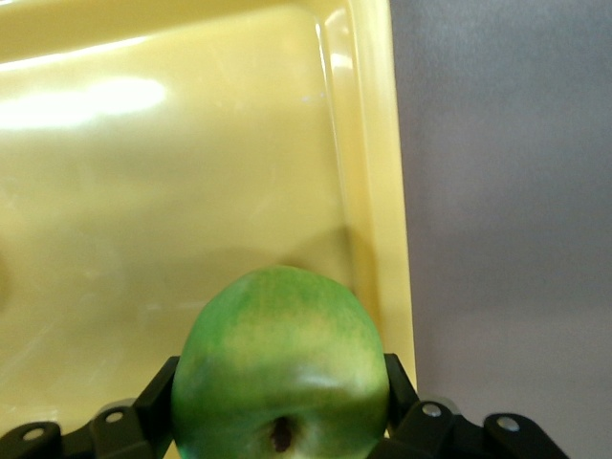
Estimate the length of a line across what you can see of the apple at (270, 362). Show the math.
True span: about 6.7 cm
Edges: (179, 362), (384, 362)
Apparent span = 384 - 179 = 205 px
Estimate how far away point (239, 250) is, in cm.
19.0
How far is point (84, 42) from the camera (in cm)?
15.2
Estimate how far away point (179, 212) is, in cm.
18.4
